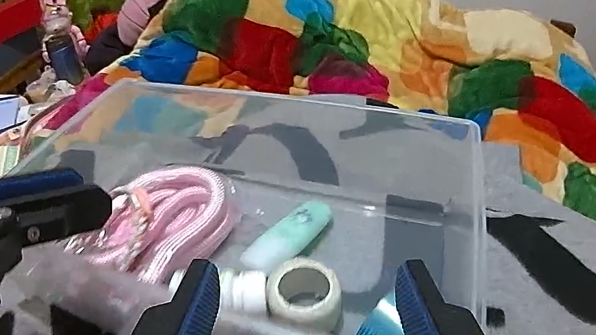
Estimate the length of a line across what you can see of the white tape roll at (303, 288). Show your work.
True size ≈ 3.7 cm
Edge pixels: (267, 285), (340, 299)
Size in the image = √((340 − 267)² + (299 − 285)²) = 74 px
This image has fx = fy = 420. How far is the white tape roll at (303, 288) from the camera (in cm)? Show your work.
Depth = focal length × true size ÷ size in the image = 420 × 3.7 ÷ 74 = 21.0 cm
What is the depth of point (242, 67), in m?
0.704
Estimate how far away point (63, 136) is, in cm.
24.2
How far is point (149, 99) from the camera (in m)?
0.295
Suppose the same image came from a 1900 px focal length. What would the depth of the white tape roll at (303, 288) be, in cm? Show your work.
Depth = focal length × true size ÷ size in the image = 1900 × 3.7 ÷ 74 = 95.0 cm
